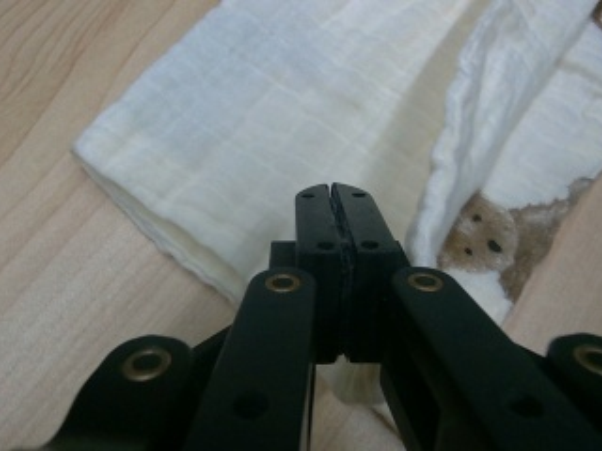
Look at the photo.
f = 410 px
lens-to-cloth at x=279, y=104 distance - 15 cm
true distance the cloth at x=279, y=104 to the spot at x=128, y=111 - 5 cm
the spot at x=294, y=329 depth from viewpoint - 6 cm
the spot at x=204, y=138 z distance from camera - 14 cm
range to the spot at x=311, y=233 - 9 cm
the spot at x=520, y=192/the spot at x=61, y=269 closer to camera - The spot at x=61, y=269
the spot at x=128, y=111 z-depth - 14 cm
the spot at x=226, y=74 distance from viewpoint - 15 cm
